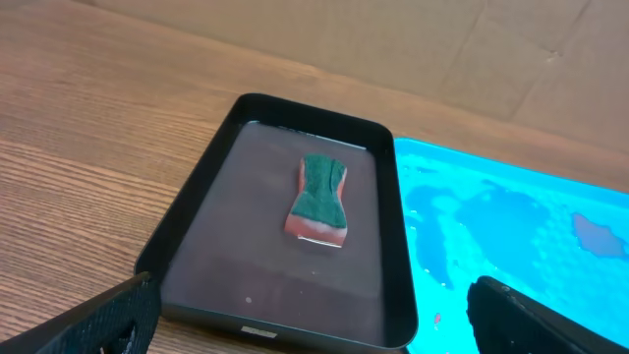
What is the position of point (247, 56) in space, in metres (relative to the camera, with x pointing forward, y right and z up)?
(0.563, -0.119, 0.214)

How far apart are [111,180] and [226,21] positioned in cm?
40.6

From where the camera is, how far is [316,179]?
0.314 m

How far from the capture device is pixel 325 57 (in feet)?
1.937

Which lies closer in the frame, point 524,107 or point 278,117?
point 278,117

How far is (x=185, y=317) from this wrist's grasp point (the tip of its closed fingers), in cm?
14.4

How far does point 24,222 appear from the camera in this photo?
24.5cm

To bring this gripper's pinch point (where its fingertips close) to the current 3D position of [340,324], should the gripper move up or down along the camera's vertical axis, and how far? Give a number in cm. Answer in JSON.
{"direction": "down", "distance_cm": 7.6}

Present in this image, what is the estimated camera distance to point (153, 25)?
0.583m

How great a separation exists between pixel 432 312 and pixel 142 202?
0.875 feet

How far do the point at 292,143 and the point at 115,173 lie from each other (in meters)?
0.188

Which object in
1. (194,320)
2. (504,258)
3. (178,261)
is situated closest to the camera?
(194,320)

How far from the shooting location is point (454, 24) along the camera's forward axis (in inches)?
20.50

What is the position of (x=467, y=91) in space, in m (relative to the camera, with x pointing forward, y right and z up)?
(0.585, 0.281, 0.158)

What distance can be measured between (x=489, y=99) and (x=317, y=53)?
1.081 ft

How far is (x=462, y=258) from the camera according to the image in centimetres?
31.2

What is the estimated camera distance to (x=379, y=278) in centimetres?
27.4

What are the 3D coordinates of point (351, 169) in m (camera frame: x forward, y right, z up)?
(0.376, 0.043, 0.010)

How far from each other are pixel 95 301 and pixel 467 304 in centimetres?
28.3

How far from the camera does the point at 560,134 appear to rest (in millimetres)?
602

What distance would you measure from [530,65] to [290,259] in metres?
0.541

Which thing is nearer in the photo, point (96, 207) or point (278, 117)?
point (96, 207)

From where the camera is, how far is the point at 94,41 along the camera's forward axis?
1.595 feet

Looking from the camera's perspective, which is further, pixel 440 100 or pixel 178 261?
pixel 440 100

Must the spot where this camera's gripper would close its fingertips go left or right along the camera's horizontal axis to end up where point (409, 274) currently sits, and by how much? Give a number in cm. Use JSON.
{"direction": "right", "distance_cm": 7.4}

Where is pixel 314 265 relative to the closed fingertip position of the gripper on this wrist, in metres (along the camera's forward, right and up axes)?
(0.173, 0.001, -0.040)

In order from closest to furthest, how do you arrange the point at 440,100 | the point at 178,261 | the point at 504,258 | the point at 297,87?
the point at 178,261 → the point at 504,258 → the point at 297,87 → the point at 440,100
